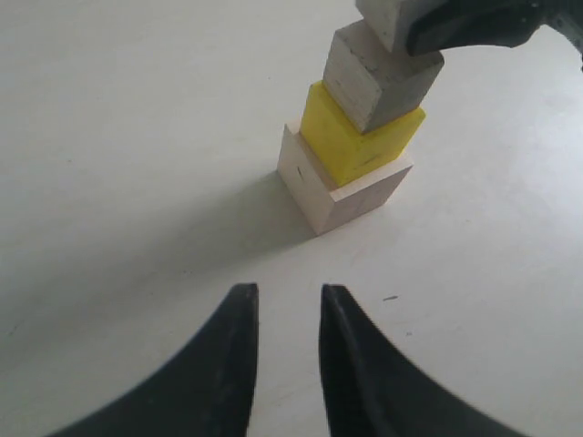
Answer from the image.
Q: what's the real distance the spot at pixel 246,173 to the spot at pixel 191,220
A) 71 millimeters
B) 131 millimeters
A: A
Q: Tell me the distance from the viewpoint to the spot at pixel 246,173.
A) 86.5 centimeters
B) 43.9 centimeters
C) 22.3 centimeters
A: B
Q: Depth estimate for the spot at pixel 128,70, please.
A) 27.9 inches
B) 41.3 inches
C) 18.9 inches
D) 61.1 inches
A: C
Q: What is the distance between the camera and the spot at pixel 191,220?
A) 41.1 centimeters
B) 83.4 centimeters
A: A
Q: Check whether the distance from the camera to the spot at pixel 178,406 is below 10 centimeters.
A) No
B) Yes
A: B
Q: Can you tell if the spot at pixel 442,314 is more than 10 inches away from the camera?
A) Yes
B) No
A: A
